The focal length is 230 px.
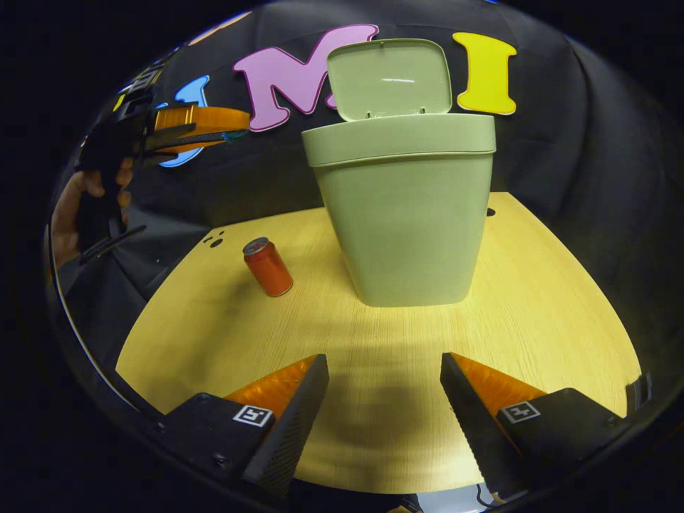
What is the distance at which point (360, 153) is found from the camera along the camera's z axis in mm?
188

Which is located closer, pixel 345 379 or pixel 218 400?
pixel 218 400

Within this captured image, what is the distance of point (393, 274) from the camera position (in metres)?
0.288

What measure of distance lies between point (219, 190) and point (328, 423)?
75.4 centimetres

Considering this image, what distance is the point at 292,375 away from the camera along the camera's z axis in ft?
0.378

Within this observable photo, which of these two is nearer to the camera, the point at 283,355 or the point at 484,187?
the point at 484,187

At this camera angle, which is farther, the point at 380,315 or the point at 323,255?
the point at 323,255

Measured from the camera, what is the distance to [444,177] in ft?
0.617

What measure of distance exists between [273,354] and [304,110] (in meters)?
0.562

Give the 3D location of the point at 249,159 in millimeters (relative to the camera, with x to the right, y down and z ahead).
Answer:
(-270, -301, 552)

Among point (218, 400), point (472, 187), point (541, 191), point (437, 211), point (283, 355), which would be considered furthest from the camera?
point (541, 191)

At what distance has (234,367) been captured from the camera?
0.305 metres

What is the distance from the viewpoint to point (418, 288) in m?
0.295

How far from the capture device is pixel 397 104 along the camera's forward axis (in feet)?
0.940

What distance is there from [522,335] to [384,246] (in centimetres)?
23.7

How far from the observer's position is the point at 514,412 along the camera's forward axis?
0.050 m

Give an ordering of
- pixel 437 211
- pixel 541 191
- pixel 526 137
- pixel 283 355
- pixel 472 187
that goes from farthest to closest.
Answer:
pixel 541 191
pixel 526 137
pixel 283 355
pixel 437 211
pixel 472 187

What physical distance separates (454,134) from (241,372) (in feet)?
1.440

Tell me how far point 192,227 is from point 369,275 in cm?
86.5

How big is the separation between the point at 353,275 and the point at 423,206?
0.494ft

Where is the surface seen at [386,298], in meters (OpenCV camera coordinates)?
(0.064, 0.070, 0.324)

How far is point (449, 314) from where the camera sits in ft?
0.958

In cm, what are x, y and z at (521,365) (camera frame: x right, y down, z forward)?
(21.6, 15.5, 18.8)
